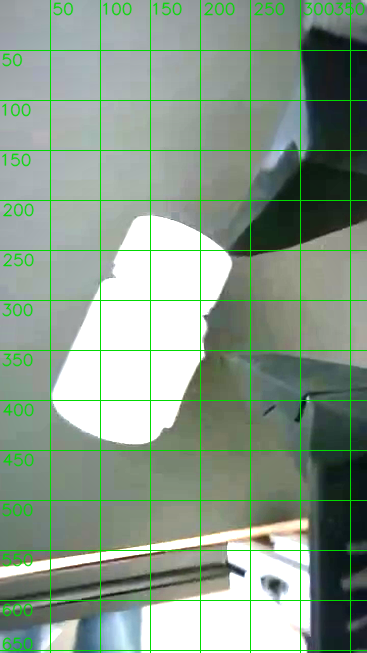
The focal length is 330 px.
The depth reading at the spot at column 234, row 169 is 12cm.
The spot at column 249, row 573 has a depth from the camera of 12cm.
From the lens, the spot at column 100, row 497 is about 12cm away.
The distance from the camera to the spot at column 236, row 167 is 12cm.
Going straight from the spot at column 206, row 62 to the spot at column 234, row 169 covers 4cm.
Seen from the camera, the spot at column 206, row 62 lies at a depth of 12cm.
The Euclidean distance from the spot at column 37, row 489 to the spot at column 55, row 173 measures 11cm.
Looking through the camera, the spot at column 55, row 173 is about 11cm away.
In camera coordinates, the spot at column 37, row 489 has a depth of 12cm.
